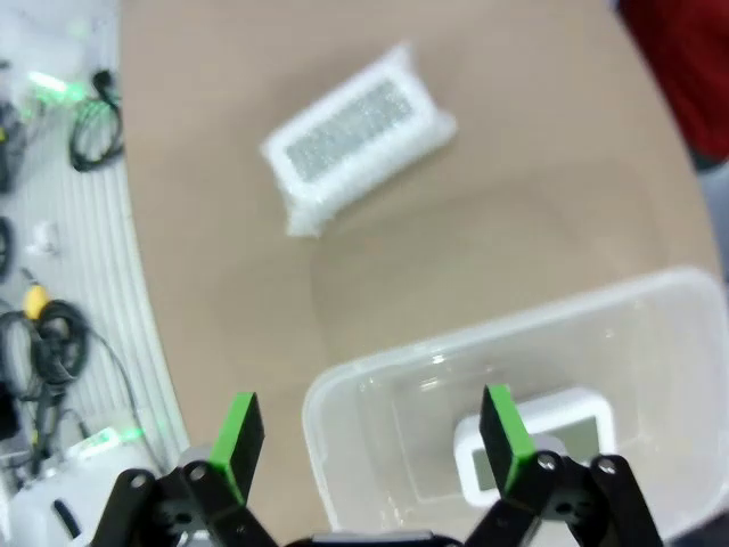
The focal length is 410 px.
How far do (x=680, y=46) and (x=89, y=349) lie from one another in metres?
1.016

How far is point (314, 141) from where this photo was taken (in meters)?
0.331

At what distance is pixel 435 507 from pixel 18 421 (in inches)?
34.39

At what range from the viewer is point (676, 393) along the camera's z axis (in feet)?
1.040

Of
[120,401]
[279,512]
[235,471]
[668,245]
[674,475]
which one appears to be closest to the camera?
[235,471]

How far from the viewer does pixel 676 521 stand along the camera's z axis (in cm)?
22.0

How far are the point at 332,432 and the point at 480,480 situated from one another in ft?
0.428

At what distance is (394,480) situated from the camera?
1.211 feet

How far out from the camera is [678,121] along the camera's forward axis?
0.461 metres

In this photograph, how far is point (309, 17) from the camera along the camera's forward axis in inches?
15.35

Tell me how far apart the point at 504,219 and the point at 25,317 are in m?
0.829

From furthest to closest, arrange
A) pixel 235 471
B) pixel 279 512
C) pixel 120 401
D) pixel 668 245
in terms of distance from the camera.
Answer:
pixel 120 401
pixel 279 512
pixel 668 245
pixel 235 471

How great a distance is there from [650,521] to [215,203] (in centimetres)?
42.8

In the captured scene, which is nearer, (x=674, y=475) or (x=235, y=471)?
(x=235, y=471)

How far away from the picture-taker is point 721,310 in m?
0.223

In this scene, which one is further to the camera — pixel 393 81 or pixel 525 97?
pixel 525 97

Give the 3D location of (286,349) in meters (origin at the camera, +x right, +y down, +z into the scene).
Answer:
(-0.076, 0.063, 0.391)

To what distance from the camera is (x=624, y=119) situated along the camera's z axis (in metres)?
0.331

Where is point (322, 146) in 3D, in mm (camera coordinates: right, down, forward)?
(-35, -113, 330)

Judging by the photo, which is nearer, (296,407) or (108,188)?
(296,407)

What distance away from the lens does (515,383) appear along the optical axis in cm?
35.2

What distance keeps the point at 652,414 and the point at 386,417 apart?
0.265 metres

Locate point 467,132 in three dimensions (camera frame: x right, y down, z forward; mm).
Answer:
(95, -140, 361)
